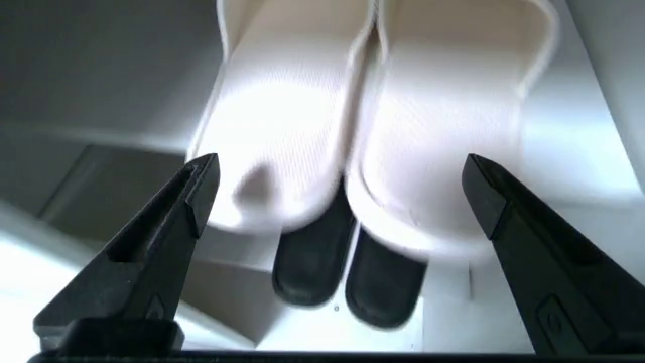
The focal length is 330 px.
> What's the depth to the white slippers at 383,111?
Around 0.161 m.
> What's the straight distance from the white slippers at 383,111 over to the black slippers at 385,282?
Close to 0.258 m.
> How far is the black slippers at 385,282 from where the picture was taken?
Roughly 0.367 m.
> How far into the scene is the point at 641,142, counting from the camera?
Approximately 0.157 m.
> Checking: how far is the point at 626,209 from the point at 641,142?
The distance is about 0.033 m.
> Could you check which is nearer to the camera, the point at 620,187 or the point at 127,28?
Closer: the point at 620,187
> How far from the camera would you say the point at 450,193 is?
I'd say 0.138 m.
